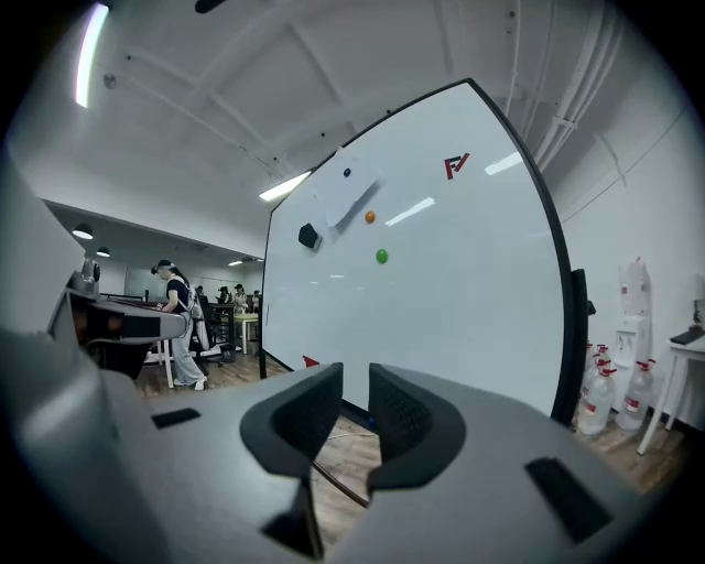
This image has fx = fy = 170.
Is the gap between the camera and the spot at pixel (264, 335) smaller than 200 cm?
yes
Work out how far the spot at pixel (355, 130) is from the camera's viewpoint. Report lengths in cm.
about 214.8 cm
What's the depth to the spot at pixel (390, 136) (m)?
about 0.402 m
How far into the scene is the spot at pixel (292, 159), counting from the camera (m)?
about 2.667 m
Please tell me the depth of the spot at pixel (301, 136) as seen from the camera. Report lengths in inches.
about 86.0 in
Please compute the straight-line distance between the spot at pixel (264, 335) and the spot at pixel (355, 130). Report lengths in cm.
about 309.0 cm
